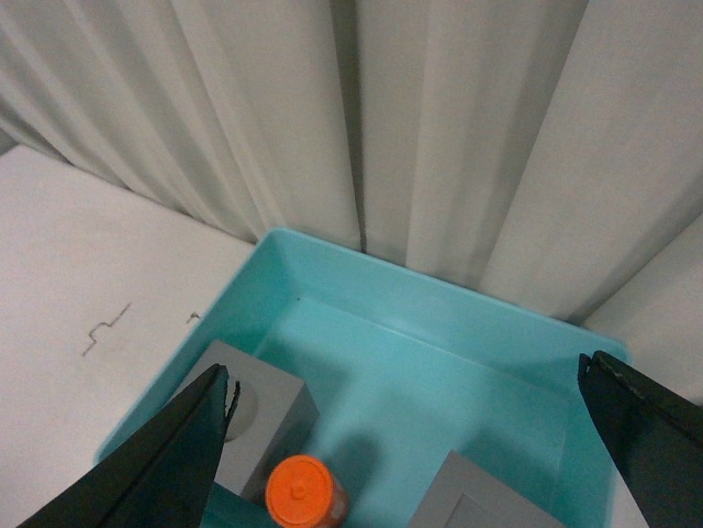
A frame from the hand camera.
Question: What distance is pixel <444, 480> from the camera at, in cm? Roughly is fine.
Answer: 29 centimeters.

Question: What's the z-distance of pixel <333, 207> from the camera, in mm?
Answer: 369 millimeters.

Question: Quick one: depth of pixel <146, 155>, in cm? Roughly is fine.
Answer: 49 centimeters.

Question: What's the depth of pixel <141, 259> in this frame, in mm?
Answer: 541 millimeters.

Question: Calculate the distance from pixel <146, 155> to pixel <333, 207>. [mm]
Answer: 255 millimeters.

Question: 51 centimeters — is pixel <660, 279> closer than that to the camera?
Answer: Yes.

